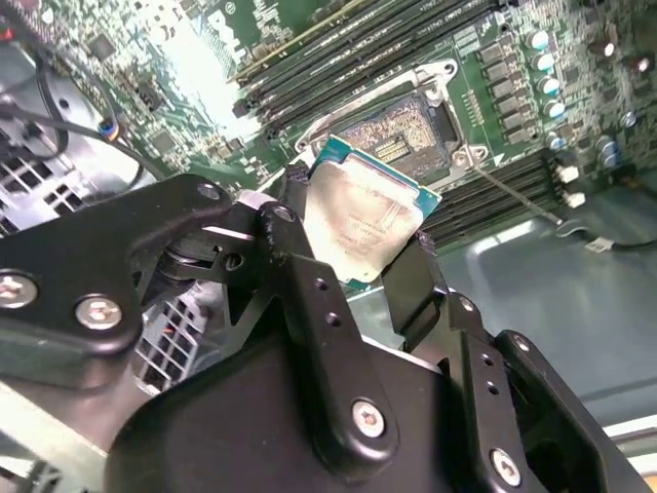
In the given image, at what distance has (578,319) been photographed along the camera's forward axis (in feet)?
0.695

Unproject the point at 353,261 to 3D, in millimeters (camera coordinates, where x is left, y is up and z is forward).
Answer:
(-10, -6, 154)

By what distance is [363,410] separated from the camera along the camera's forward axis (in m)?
0.063

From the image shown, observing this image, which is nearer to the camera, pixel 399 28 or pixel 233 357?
pixel 233 357

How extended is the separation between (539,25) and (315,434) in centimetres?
23.4

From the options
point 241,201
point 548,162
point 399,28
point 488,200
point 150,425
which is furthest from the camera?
point 488,200

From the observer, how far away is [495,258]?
0.274m

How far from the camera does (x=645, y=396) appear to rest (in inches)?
6.51

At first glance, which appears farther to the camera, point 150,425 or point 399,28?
point 399,28

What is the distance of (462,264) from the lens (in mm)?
281

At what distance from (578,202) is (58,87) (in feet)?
1.071

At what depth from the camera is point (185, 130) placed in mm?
248

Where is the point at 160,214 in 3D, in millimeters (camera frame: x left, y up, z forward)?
(35, 6, 87)

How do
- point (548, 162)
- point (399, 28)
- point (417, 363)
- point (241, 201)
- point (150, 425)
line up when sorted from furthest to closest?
1. point (548, 162)
2. point (399, 28)
3. point (241, 201)
4. point (417, 363)
5. point (150, 425)

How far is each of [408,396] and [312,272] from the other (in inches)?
1.25

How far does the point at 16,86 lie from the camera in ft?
0.746

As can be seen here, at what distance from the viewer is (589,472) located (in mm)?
81

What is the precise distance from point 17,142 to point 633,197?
1.271 ft

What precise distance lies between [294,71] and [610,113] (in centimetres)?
18.4

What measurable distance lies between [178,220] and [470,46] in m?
0.196

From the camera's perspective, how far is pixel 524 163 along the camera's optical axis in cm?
25.1

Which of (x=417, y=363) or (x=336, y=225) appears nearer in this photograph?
(x=417, y=363)

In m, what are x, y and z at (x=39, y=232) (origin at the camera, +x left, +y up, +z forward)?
(0.048, 0.002, 0.067)
